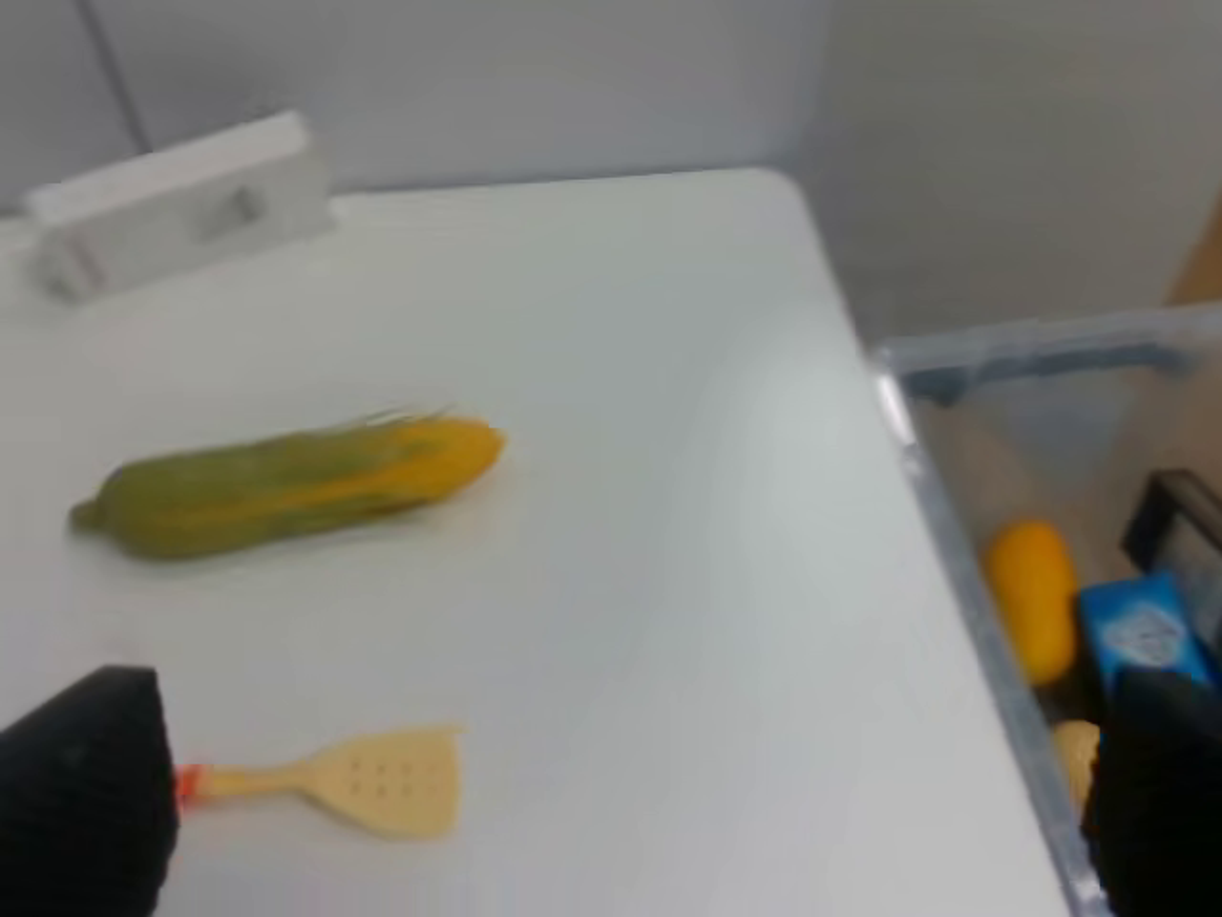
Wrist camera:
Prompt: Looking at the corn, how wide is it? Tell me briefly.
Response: Best guess: 4.8 cm.

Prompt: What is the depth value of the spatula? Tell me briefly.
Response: Close to 50.1 cm.

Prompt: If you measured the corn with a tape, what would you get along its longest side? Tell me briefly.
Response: around 20.8 cm

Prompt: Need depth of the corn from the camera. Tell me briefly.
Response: Roughly 54.7 cm.

